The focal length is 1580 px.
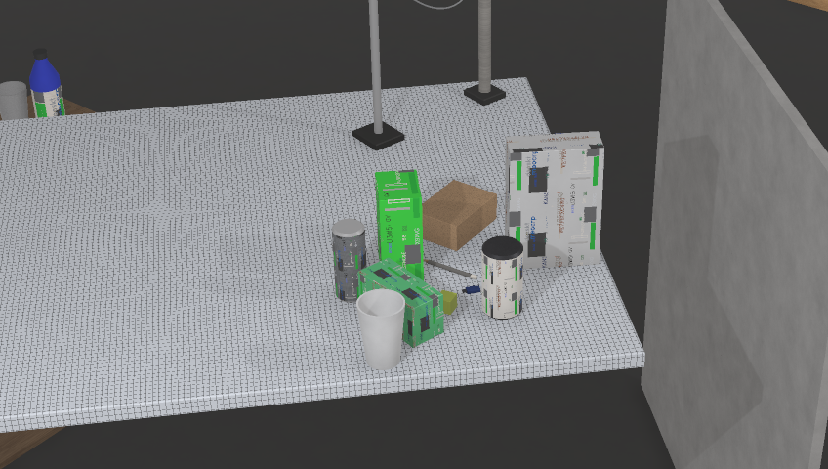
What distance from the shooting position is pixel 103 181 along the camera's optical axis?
9.601 feet

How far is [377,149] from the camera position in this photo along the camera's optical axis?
299.5 centimetres

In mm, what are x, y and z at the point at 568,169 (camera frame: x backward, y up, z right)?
(-2552, 105, 250)

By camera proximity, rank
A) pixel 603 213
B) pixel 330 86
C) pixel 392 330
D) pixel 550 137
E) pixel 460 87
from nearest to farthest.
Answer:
pixel 392 330 → pixel 550 137 → pixel 460 87 → pixel 603 213 → pixel 330 86

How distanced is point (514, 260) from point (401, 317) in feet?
0.696

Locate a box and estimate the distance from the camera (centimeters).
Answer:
[457, 214], 270.3 centimeters

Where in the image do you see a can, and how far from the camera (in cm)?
[502, 277], 248.1 cm

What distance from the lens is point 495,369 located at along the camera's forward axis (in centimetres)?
242.8

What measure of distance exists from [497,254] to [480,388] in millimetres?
1313

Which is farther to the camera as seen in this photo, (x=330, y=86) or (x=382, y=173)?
(x=330, y=86)

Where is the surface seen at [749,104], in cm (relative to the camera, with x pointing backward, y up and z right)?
(-274.5, 22.7, 58.3)

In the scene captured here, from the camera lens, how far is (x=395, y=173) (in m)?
2.603

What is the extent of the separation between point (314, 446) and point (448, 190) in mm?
1018

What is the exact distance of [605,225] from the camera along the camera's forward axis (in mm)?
4328

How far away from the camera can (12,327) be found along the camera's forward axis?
2542mm

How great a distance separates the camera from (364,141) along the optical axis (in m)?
3.015

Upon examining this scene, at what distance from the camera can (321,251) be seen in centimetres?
270.9

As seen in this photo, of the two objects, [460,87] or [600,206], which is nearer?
[600,206]

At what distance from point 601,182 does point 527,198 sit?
0.123m
